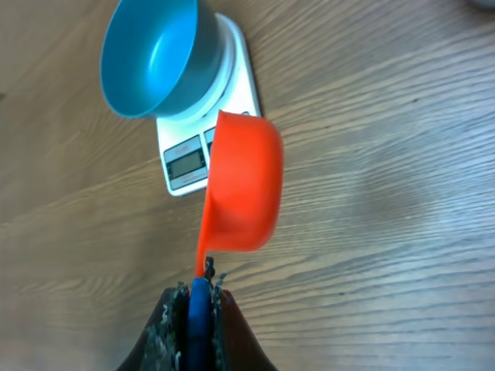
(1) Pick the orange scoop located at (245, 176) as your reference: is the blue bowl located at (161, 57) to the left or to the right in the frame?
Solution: Left.
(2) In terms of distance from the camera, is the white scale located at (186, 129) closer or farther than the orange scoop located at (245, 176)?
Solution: Farther.
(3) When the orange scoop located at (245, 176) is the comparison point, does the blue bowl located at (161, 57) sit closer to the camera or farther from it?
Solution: Farther.
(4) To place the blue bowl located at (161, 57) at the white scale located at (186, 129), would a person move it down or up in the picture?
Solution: Down.
